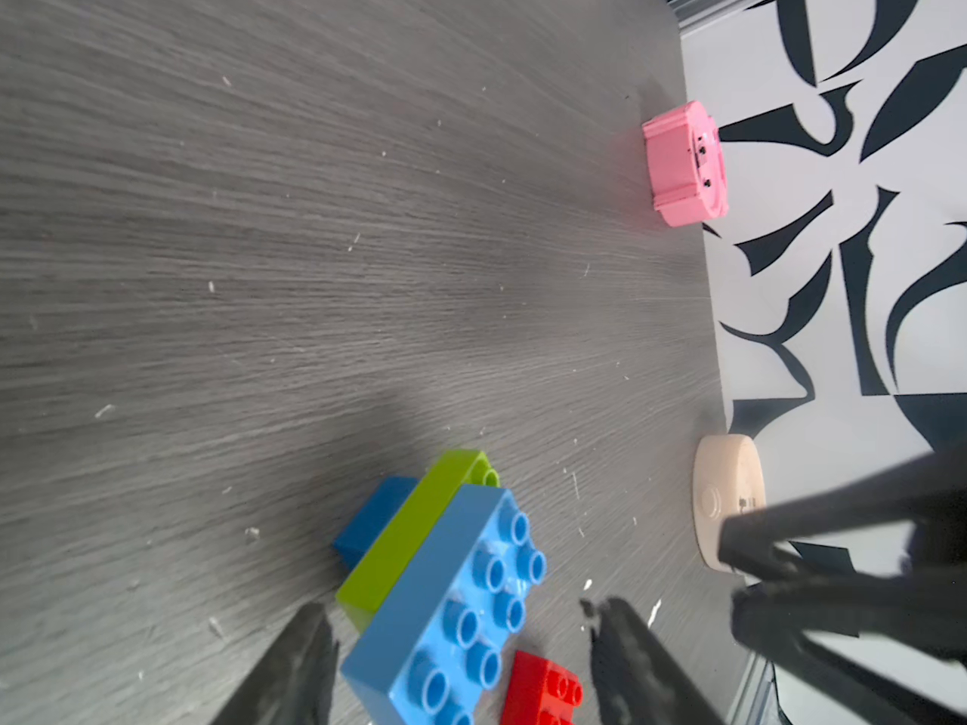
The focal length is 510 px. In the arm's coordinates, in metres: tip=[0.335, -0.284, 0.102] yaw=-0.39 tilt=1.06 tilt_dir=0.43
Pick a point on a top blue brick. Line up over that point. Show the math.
Top blue brick: at (423, 665)
Where the gripper would land: (231, 574)
Offset right in the picture ≈ 0.010 m
Offset up in the picture ≈ -0.012 m
Picture right, in the arm's axes = (cos(yaw), sin(yaw)) = (cos(-0.39), sin(-0.39)) = (0.925, -0.380)
Picture up, in the arm's axes = (-sin(yaw), cos(yaw)) = (0.380, 0.925)
Move = offset right · picture right + offset up · picture up = 0.010 · (0.925, -0.380) + (-0.012) · (0.380, 0.925) = (0.005, -0.015) m
Goal = tip + move = (0.335, -0.284) + (0.005, -0.015) = (0.340, -0.299) m
Length of the move = √(0.005² + (-0.015)²) = 0.016 m
Lined up to begin with (within 0.02 m)? 0.016 < 0.02, so yes
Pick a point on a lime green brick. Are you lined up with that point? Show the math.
Lime green brick: at (464, 467)
Where the gripper would land: (231, 574)
Offset right in the picture ≈ 0.051 m
Offset up in the picture ≈ 0.028 m
Picture right, in the arm's axes = (cos(yaw), sin(yaw)) = (cos(-0.39), sin(-0.39)) = (0.925, -0.380)
Picture up, in the arm's axes = (-sin(yaw), cos(yaw)) = (0.380, 0.925)
Move = offset right · picture right + offset up · picture up = 0.051 · (0.925, -0.380) + 0.028 · (0.380, 0.925) = (0.058, 0.007) m
Goal = tip + move = (0.335, -0.284) + (0.058, 0.007) = (0.393, -0.277) m
Length of the move = √(0.058² + 0.007²) = 0.058 m
Lined up (within 0.02 m)? 0.058 ≥ 0.02, so no
